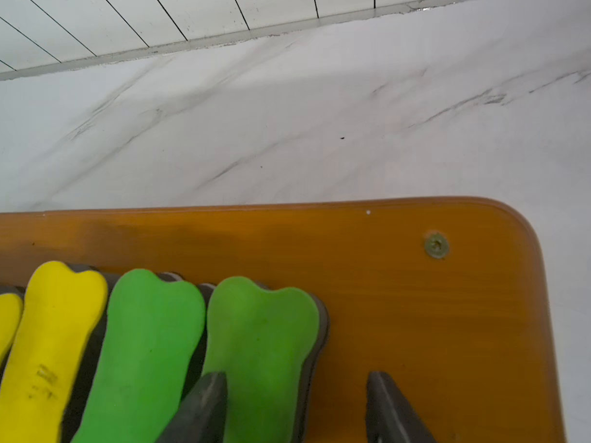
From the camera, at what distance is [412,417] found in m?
0.077

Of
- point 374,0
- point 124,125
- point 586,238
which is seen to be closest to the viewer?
point 586,238

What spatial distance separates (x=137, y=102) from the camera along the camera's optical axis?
35.5cm

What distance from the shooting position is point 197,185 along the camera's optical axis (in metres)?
0.314

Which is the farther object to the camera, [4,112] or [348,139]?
[4,112]

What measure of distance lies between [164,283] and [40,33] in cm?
42.9

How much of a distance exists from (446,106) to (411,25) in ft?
0.275

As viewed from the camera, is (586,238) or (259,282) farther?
(586,238)

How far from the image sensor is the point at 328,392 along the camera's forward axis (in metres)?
0.113

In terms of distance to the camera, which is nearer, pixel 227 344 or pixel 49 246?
pixel 227 344

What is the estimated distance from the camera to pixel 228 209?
13.5 centimetres

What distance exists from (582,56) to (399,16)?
0.148 m

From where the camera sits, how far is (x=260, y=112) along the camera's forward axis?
1.025 feet

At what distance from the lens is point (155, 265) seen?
0.138 metres

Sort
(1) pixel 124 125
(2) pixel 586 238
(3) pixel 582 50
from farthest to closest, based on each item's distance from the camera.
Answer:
(1) pixel 124 125 → (3) pixel 582 50 → (2) pixel 586 238

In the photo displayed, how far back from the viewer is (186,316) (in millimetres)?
109

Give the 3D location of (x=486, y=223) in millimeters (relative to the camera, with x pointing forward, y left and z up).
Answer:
(110, -65, 0)

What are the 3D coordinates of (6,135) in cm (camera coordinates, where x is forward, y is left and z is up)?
(39.6, 35.8, 10.0)

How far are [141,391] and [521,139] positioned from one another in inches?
11.35

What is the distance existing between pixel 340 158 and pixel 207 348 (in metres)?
0.211

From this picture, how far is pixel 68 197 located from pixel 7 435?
0.292 metres

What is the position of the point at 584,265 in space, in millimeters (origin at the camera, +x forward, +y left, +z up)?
(224, -198, -28)

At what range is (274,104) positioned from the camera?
31.1 cm
